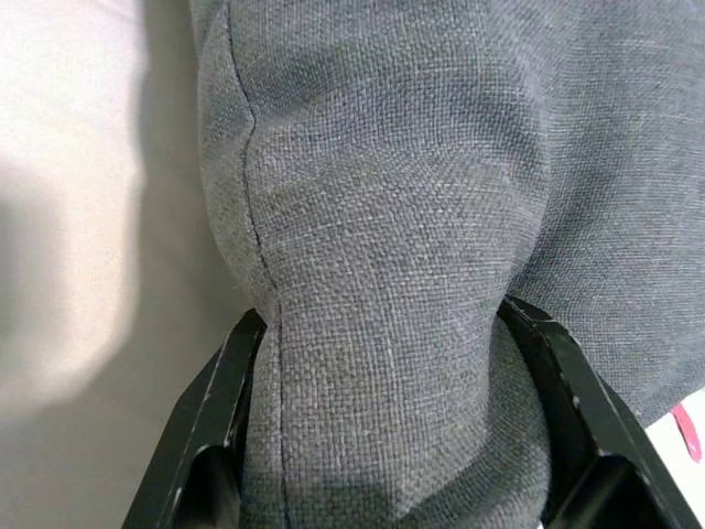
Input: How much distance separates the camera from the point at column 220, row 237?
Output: Estimated at 89 mm.
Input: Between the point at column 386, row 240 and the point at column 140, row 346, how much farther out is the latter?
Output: It's 47 mm deeper.
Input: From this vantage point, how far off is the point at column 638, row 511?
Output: It's about 62 mm away.
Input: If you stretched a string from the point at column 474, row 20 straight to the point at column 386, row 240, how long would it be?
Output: Close to 46 mm.
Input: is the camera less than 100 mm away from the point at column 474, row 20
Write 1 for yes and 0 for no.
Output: 1
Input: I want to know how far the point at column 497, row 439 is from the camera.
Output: Its depth is about 73 mm.
